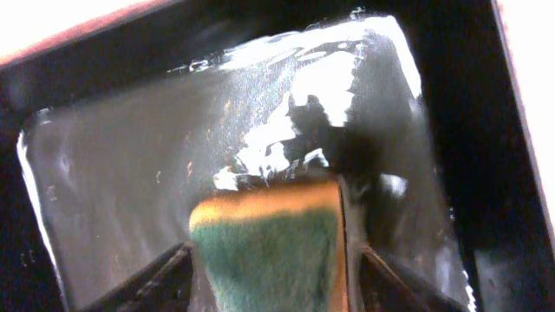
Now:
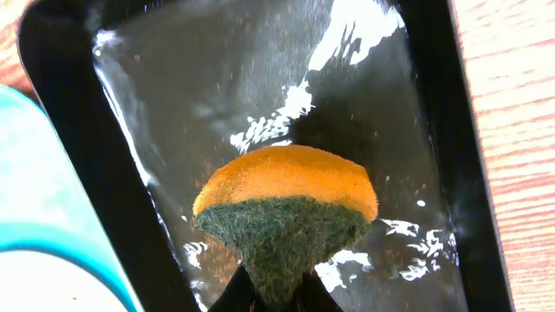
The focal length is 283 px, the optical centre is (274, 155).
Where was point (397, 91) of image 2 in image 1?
[425, 237]
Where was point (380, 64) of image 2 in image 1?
[401, 200]
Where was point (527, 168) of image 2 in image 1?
out of view
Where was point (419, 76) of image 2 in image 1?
[455, 222]
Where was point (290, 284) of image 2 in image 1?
on the gripper
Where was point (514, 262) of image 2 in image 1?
out of view
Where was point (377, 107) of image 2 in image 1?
[397, 255]
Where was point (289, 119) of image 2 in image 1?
hidden
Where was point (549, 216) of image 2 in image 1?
out of view
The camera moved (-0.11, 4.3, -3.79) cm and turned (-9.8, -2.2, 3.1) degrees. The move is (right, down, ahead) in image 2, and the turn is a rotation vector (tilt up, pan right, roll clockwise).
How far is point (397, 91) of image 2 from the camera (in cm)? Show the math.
Same point in image 1: (425, 237)
Lens distortion: small
Corrected for the turn = (425, 237) rotated by (9.8, 2.2, -3.1) degrees = (437, 179)
Shift in y = 179 - 91 = 88 px
Pixels from centre = 179 - 155 = 24 px
Depth = (focal length * move down - pixels from centre * move ahead) / shift = (283 * 4.3 - 24 * (-3.79)) / 88 = (1216.9 - (-90.96)) / 88 = 1307.86 / 88 = 14.9 cm
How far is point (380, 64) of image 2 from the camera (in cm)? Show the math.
Same point in image 1: (401, 200)
Lens distortion: small
Corrected for the turn = (401, 200) rotated by (9.8, 2.2, -3.1) degrees = (414, 144)
Shift in y = 144 - 64 = 80 px
Pixels from centre = 144 - 155 = -11 px
Depth = (focal length * move down - pixels from centre * move ahead) / shift = (283 * 4.3 - (-11) * (-3.79)) / 80 = (1216.9 - 41.69) / 80 = 1175.21 / 80 = 14.7 cm
